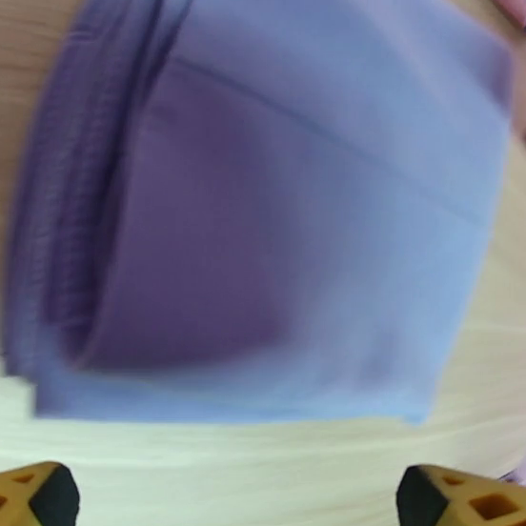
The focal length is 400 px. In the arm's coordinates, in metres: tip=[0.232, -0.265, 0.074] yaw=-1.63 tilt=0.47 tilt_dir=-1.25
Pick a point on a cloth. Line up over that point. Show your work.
Cloth: at (256, 199)
Spot straight below the gripper: (165, 381)
Gap right in the image ≈ 0.036 m
Gap up in the image ≈ 0.064 m
Image right, in the arm's axes = (cos(yaw), sin(yaw)) = (cos(-1.63), sin(-1.63)) = (-0.059, -0.998)
Image up, in the arm's axes = (-sin(yaw), cos(yaw)) = (0.998, -0.059)
Move = gap right · image right + gap up · image up = 0.036 · (-0.059, -0.998) + 0.064 · (0.998, -0.059) = (0.062, -0.040) m
Goal = tip + move = (0.232, -0.265) + (0.062, -0.040) = (0.294, -0.305) m
Distance to move = √(0.062² + (-0.040)²) = 0.074 m
Lined up already (within 0.02 m)? 0.074 ≥ 0.02, so no
